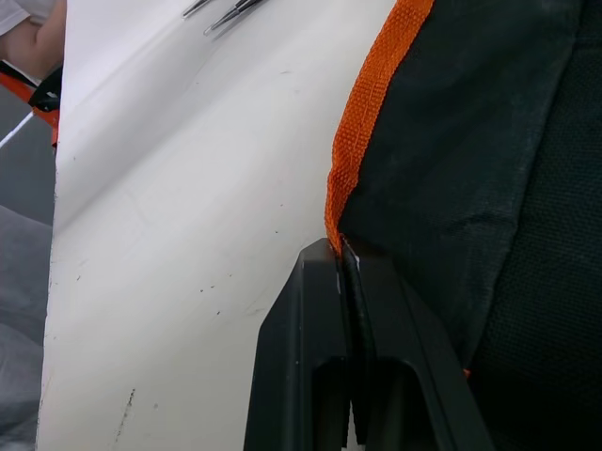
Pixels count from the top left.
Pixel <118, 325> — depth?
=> 138 millimeters
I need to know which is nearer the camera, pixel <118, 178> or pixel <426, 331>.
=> pixel <426, 331>
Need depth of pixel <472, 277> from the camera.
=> 82 millimeters
